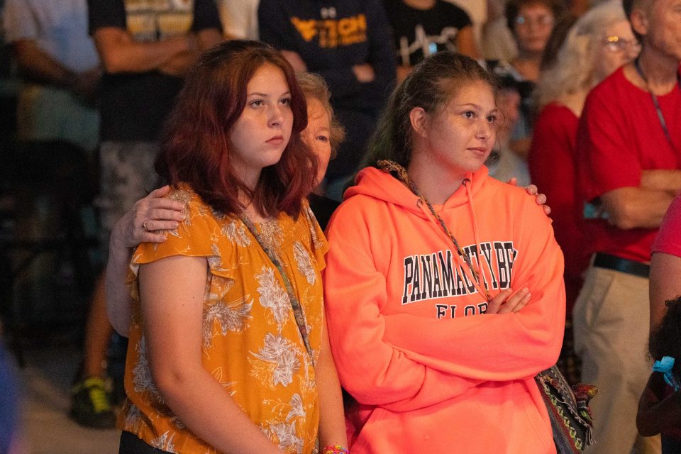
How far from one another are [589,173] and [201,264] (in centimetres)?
289

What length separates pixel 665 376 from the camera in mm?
4469

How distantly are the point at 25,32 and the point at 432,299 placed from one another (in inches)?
190

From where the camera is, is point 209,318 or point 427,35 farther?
point 427,35

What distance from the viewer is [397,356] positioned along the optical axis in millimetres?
4613

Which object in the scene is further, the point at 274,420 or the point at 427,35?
the point at 427,35

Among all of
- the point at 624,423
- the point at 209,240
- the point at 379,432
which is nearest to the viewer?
the point at 209,240

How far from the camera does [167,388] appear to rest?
12.9ft

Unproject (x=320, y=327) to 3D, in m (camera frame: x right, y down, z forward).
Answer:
(-0.05, 0.24, 4.52)

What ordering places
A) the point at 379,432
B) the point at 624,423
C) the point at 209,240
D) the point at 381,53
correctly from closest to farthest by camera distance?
the point at 209,240 < the point at 379,432 < the point at 624,423 < the point at 381,53

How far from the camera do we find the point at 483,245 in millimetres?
4965

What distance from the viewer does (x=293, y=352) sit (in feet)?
13.8

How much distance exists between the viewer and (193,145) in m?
4.14

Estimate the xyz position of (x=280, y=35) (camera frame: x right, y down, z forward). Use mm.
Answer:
(-237, -756, 7629)

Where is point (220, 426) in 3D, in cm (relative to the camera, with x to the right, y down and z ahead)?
(-24, 41, 394)

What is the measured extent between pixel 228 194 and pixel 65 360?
5.66 metres

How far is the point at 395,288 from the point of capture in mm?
4805

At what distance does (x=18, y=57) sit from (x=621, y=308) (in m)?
3.87

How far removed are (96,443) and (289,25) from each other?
180 cm

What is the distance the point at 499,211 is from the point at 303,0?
9.23 feet

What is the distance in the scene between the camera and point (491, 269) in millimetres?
4930

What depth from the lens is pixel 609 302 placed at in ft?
21.4
